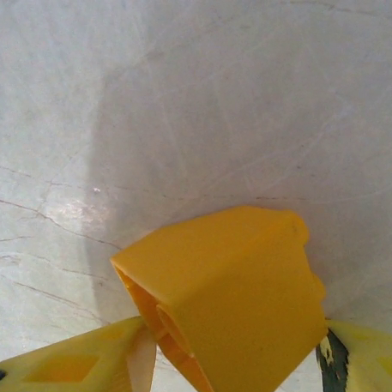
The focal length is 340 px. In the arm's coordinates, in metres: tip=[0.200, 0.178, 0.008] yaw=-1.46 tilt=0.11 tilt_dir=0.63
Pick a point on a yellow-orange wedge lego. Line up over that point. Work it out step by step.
Yellow-orange wedge lego: pixel (235, 300)
Where the gripper would land: (236, 334)
Error right in the picture: about 0.001 m
Error up in the picture: about 0.029 m
Picture right, in the arm's axes = (cos(yaw), sin(yaw)) = (cos(-1.46), sin(-1.46)) = (0.111, -0.994)
Picture up, in the arm's axes = (-sin(yaw), cos(yaw)) = (0.994, 0.111)
Move = error right * picture right + error up * picture up = 0.001 * (0.111, -0.994) + 0.029 * (0.994, 0.111) = (0.029, 0.002) m
New position = tip + move = (0.200, 0.178) + (0.029, 0.002) = (0.229, 0.180) m
Length of the move = sqrt(0.029^2 + 0.002^2) = 0.029 m
Lined up already (within 0.02 m)? 0.029 >= 0.02, so no
